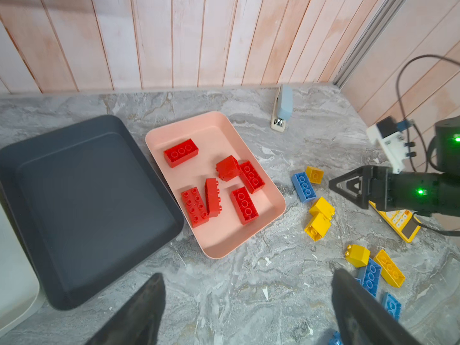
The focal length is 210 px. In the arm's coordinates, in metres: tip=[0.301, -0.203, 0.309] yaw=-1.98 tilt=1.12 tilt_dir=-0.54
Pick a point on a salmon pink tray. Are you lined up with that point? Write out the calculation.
Salmon pink tray: at (220, 235)
Spot straight below the gripper: (195, 316)
Error right in the picture: about 0.029 m
Error up in the picture: about 0.117 m
Picture right, in the arm's axes = (cos(yaw), sin(yaw)) = (cos(-1.98), sin(-1.98)) = (-0.398, -0.917)
Picture up, in the arm's axes = (-sin(yaw), cos(yaw)) = (0.917, -0.398)
Move = error right * picture right + error up * picture up = 0.029 * (-0.398, -0.917) + 0.117 * (0.917, -0.398) = (0.096, -0.073) m
Target = tip + move = (0.301, -0.203) + (0.096, -0.073) = (0.397, -0.276) m
Length of the move = sqrt(0.096^2 + (-0.073)^2) = 0.121 m
Lined up (within 0.02 m)? 0.121 >= 0.02, so no
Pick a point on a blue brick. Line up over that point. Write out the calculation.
Blue brick: at (300, 179)
Spot straight below the gripper: (195, 316)
Error right in the picture: about 0.203 m
Error up in the picture: about 0.245 m
Picture right, in the arm's axes = (cos(yaw), sin(yaw)) = (cos(-1.98), sin(-1.98)) = (-0.398, -0.917)
Picture up, in the arm's axes = (-sin(yaw), cos(yaw)) = (0.917, -0.398)
Move = error right * picture right + error up * picture up = 0.203 * (-0.398, -0.917) + 0.245 * (0.917, -0.398) = (0.144, -0.284) m
Target = tip + move = (0.301, -0.203) + (0.144, -0.284) = (0.445, -0.487) m
Length of the move = sqrt(0.144^2 + (-0.284)^2) = 0.318 m
Already lined up (within 0.02 m)? 0.318 >= 0.02, so no
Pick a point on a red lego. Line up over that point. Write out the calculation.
Red lego: at (182, 152)
Spot straight below the gripper: (195, 316)
Error right in the picture: about -0.065 m
Error up in the picture: about 0.264 m
Picture right, in the arm's axes = (cos(yaw), sin(yaw)) = (cos(-1.98), sin(-1.98)) = (-0.398, -0.917)
Picture up, in the arm's axes = (-sin(yaw), cos(yaw)) = (0.917, -0.398)
Move = error right * picture right + error up * picture up = -0.065 * (-0.398, -0.917) + 0.264 * (0.917, -0.398) = (0.268, -0.045) m
Target = tip + move = (0.301, -0.203) + (0.268, -0.045) = (0.569, -0.248) m
Length of the move = sqrt(0.268^2 + (-0.045)^2) = 0.272 m
Already lined up (within 0.02 m)? 0.272 >= 0.02, so no
